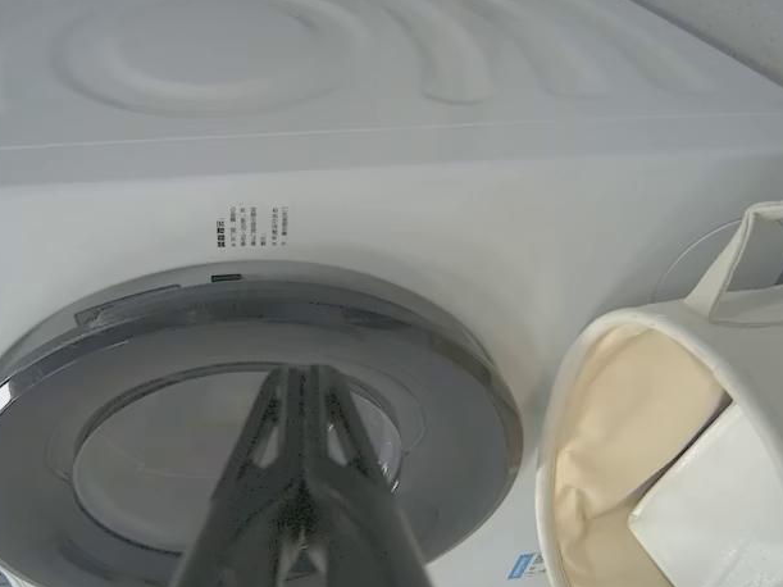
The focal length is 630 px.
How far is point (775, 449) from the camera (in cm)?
30.7
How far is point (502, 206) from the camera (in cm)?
42.8
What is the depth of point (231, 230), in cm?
41.0
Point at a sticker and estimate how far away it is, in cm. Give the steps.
Position in the image: (254, 227)
Endpoints: (214, 227), (289, 224)
Span in the image = √((289 - 214)² + (227 - 224)²) = 75 px
Physical span ≈ 4.9 cm
Distance = focal length · physical span / span in the image = 630 · 4.9 / 75 = 41.2 cm
